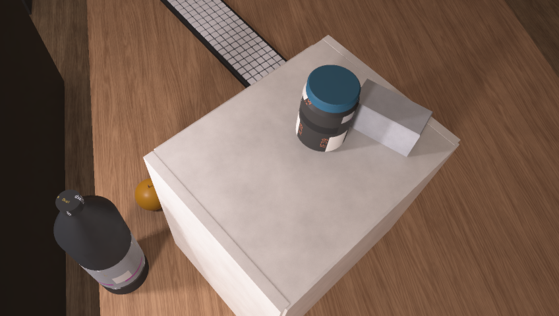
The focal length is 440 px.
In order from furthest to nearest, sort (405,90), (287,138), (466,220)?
(405,90), (466,220), (287,138)

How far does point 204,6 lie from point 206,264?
72.9 cm

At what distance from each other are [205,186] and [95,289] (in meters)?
1.113

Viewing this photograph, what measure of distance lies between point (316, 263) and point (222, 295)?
1.041 ft

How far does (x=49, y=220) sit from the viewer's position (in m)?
1.408

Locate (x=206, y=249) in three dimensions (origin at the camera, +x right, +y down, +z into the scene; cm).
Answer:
(-10.1, 12.7, 61.2)

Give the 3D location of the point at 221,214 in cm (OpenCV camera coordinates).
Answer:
(-7.0, 6.8, 53.4)

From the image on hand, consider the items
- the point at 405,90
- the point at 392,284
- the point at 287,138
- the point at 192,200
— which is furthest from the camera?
the point at 405,90

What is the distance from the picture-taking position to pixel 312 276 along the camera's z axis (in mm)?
504

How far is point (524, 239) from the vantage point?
91.1 cm

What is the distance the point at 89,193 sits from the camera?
162.3 cm

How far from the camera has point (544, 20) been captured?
2302 mm

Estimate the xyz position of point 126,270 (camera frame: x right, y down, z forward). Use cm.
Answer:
(-24.6, 18.0, 70.9)

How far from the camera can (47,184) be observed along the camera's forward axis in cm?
144.0

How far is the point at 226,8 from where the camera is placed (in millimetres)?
1157

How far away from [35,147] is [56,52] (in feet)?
2.367

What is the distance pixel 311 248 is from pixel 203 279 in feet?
1.208

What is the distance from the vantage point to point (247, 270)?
0.502 m

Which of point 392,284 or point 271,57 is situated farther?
point 271,57

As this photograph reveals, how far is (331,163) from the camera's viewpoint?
0.581 metres

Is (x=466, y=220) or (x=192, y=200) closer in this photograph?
(x=192, y=200)

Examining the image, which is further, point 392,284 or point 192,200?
point 392,284

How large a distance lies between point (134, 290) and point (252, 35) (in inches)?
26.08
